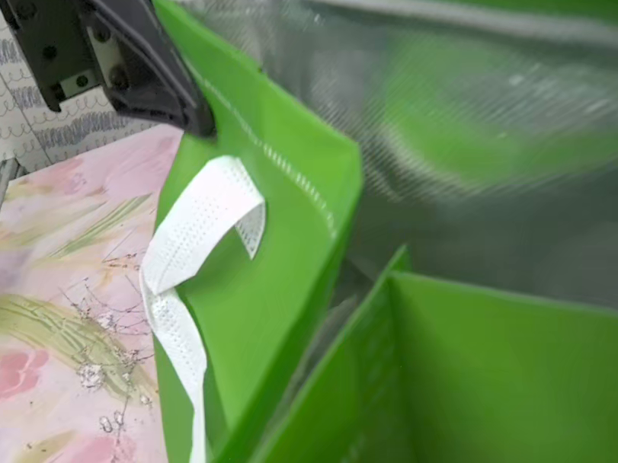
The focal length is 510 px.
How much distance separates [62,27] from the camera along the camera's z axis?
21.7 cm

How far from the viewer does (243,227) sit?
175 millimetres

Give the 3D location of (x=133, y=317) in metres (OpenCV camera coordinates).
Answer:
(-0.146, 0.067, 0.406)

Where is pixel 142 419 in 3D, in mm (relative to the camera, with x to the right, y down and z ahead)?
(-115, 122, 334)

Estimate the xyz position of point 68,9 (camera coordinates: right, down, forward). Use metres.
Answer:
(-0.101, -0.086, 0.213)

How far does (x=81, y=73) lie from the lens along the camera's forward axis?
0.778 feet

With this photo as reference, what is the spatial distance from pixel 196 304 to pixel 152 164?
411 mm

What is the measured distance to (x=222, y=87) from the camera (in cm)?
16.5

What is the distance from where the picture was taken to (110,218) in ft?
1.71

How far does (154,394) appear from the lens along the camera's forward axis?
1.139ft

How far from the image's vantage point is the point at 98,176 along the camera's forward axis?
589 mm

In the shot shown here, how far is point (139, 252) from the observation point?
0.47 metres

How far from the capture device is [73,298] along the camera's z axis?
0.44 meters
